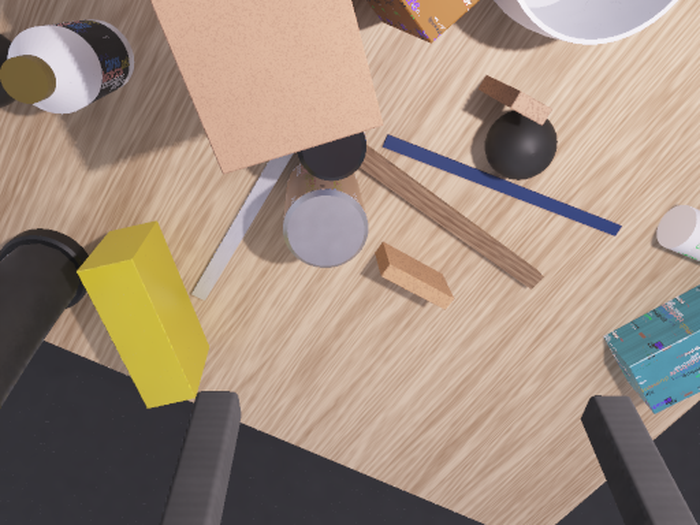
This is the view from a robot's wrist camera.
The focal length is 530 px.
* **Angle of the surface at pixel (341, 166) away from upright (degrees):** 89
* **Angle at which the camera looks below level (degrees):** 63
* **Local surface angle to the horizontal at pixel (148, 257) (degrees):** 90
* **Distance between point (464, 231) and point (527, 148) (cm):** 12.0
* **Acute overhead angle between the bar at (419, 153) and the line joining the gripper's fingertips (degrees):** 21
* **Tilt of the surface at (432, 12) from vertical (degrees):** 90
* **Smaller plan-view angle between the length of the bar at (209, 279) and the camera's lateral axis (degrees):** 57
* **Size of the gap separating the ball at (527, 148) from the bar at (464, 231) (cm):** 6.0
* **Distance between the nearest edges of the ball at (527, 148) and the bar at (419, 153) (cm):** 1.8
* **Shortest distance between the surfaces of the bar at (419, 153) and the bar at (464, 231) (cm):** 0.8
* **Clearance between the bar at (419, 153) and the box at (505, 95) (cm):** 6.9
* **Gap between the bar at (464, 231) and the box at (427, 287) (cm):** 4.8
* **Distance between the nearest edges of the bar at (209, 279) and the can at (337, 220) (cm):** 0.9
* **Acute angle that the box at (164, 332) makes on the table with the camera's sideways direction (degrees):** 78
